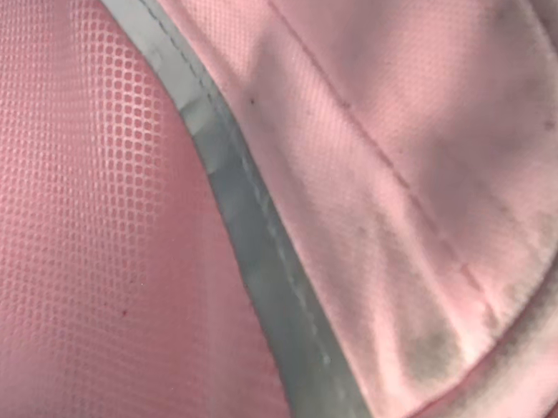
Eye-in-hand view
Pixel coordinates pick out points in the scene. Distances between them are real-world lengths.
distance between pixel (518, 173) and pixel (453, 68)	2 centimetres
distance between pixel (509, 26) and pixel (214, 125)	5 centimetres
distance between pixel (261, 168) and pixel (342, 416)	4 centimetres
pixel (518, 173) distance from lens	7 centimetres
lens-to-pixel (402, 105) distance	8 centimetres
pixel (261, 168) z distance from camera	8 centimetres
